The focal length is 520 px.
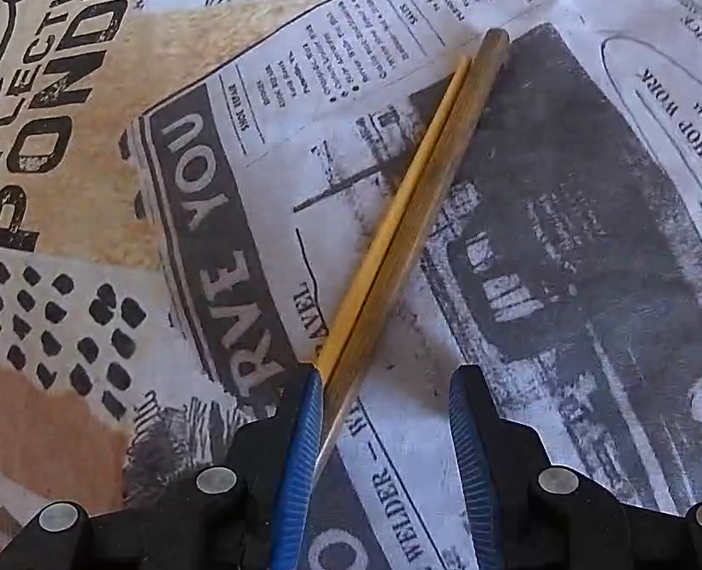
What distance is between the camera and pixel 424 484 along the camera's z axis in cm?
12.4

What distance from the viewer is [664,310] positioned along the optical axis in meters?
0.118

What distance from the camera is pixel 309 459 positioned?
0.335 feet

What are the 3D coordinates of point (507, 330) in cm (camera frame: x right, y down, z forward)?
(3.9, 1.2, 12.7)

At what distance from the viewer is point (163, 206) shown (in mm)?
164

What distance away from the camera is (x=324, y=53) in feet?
0.536

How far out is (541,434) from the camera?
120 millimetres

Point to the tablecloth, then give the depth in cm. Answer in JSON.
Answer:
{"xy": [693, 49], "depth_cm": 13.0}

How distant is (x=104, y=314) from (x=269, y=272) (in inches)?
2.44

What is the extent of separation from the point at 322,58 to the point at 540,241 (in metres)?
0.093

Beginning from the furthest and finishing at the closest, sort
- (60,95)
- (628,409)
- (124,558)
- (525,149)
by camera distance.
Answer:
(60,95) > (525,149) > (628,409) > (124,558)

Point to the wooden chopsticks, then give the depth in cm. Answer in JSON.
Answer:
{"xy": [421, 194], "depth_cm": 13.7}

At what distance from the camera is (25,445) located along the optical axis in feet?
0.516

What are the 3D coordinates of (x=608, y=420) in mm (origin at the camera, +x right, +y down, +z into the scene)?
(63, 35, 116)

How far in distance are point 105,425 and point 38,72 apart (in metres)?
0.172

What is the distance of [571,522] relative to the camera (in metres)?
0.067

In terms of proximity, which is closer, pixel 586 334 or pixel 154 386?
pixel 586 334

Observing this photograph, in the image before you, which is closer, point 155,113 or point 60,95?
point 155,113

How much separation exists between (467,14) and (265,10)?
75 millimetres
